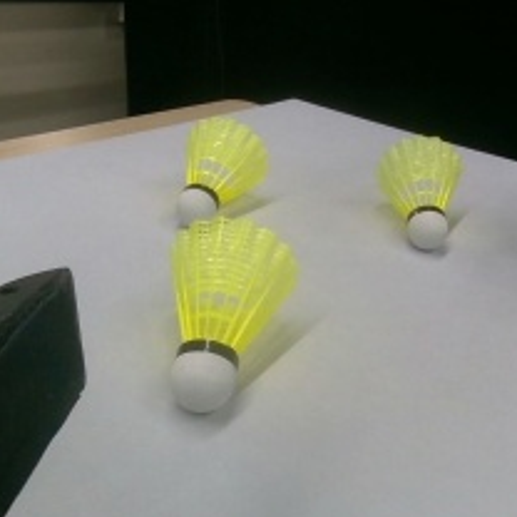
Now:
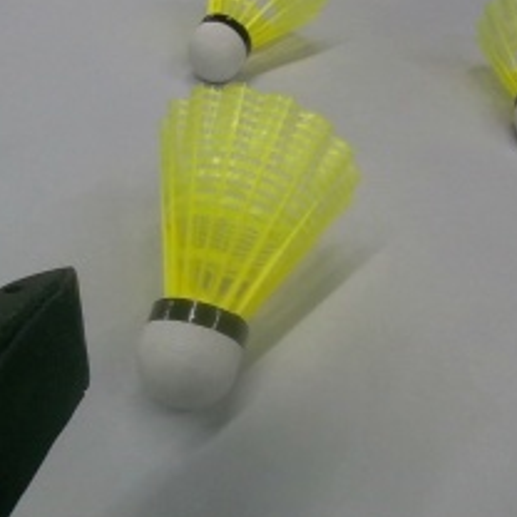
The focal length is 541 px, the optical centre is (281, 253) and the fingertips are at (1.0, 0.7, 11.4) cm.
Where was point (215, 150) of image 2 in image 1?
[208, 254]
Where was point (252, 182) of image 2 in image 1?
[233, 269]
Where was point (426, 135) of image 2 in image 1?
[348, 250]
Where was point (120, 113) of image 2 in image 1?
[132, 252]
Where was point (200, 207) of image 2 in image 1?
[203, 287]
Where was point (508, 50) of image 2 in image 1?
[396, 190]
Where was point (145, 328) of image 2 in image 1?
[174, 362]
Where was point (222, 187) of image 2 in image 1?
[215, 274]
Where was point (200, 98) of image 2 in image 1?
[195, 227]
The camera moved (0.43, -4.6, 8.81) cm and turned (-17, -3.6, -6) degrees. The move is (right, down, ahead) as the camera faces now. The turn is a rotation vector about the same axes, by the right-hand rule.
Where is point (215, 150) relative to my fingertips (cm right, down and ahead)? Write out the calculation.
Match in image 1: (208, 254)
Lens distortion: small
Without the rotation = (208, 254) rotated by (17, 3.6, 6) degrees = (249, 83)
Disparity in y = 83 - 150 = -67 px
Pixels from centre = 83 - 253 = -170 px
Depth = (focal length * move down - pixels from centre * move ahead) / disparity = (541 * (-4.6) - (-170) * 8.81) / (-67) = (-2488.6 - (-1497.7)) / (-67) = -990.9 / (-67) = 14.8 cm
Right of the camera = (x - centre x) * depth / focal length = (215 - 281) * 14.8 / 541 = -1.8 cm
Down from the camera = (y - centre y) * depth / focal length = (150 - 253) * 14.8 / 541 = -2.8 cm
From the fingertips = (right, down, depth) - fingertips = (-1.8, -2.8, 14.8) - (1.0, 0.7, 11.4) = (-2.8, -3.5, 3.4) cm
If I closed now, would that point be between the fingertips? no
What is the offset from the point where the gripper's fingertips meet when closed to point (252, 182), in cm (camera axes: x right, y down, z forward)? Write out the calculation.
Match in image 1: (233, 269)
Lens distortion: small
Without the rotation = (233, 269) rotated by (17, 3.6, 6) degrees = (273, 102)
Disparity in y = 102 - 182 = -80 px
Pixels from centre = 102 - 253 = -151 px
Depth = (focal length * move down - pixels from centre * move ahead) / disparity = (541 * (-4.6) - (-151) * 8.81) / (-80) = (-2488.6 - (-1330.31)) / (-80) = -1158.29 / (-80) = 14.5 cm
Right of the camera = (x - centre x) * depth / focal length = (252 - 281) * 14.5 / 541 = -0.8 cm
Down from the camera = (y - centre y) * depth / focal length = (182 - 253) * 14.5 / 541 = -1.9 cm
From the fingertips = (right, down, depth) - fingertips = (-0.8, -1.9, 14.5) - (1.0, 0.7, 11.4) = (-1.8, -2.6, 3.1) cm
If I closed now, would that point be between the fingertips? no
